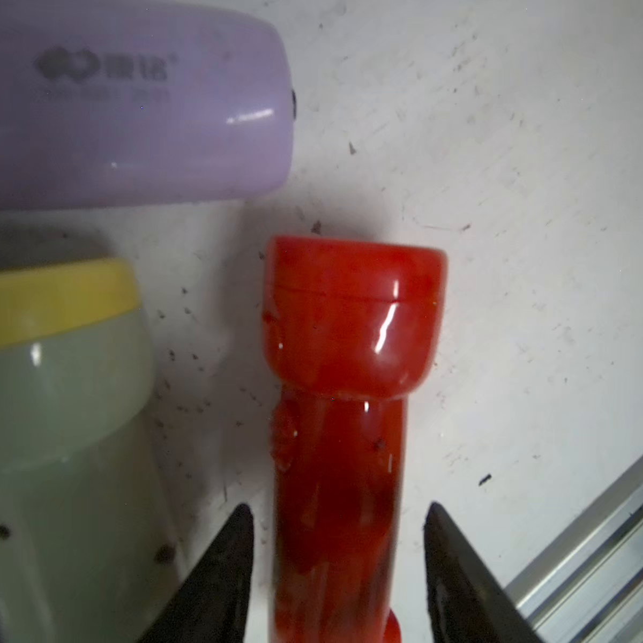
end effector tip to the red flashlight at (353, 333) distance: 5.2 cm
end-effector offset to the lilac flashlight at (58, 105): Left: 4.7 cm / up: 9.0 cm / forward: 0.7 cm
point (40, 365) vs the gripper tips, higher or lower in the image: Higher
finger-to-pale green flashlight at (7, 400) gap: 7.5 cm
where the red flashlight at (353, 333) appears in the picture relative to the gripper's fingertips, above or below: Above
